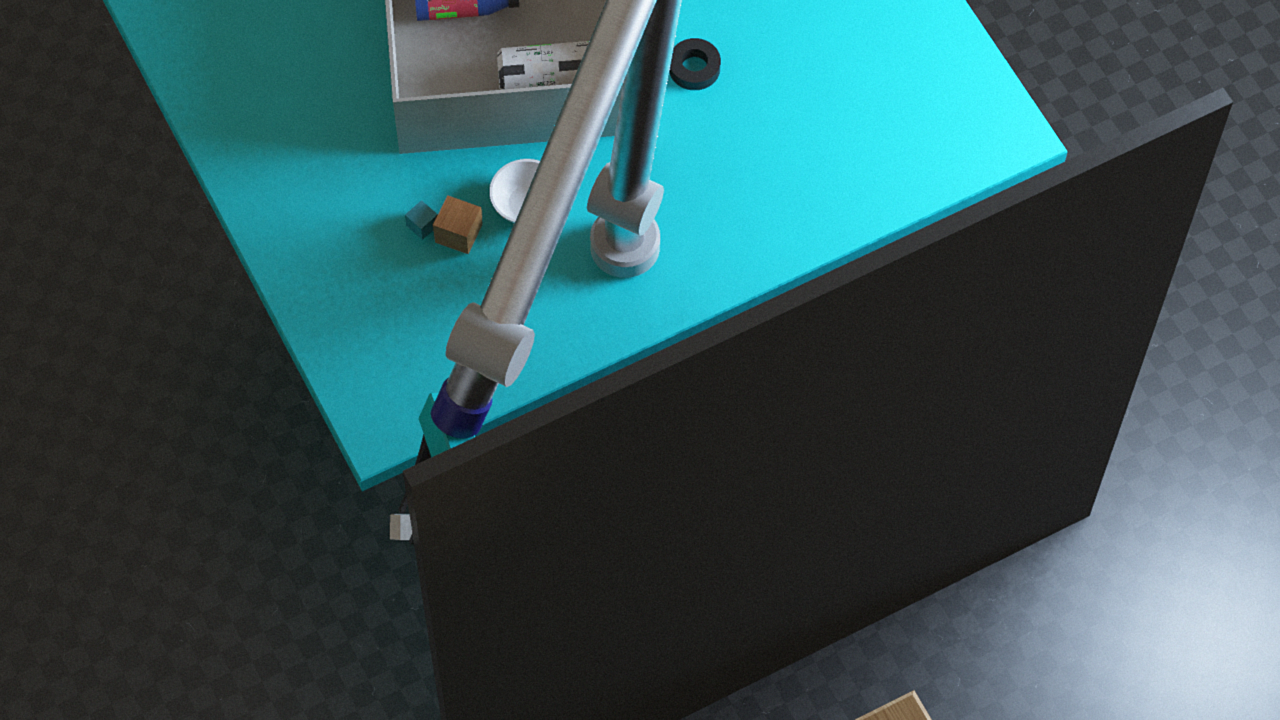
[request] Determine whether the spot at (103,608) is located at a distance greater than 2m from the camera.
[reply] yes
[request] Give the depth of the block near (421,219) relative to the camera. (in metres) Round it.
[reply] 3.6m.
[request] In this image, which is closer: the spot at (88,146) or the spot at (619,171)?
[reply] That would be the spot at (619,171).
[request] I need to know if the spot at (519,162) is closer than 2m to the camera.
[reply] no
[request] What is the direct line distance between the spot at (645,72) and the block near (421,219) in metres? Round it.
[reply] I'd say 0.4m.
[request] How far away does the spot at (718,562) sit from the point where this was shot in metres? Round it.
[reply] I'd estimate 3.6m.
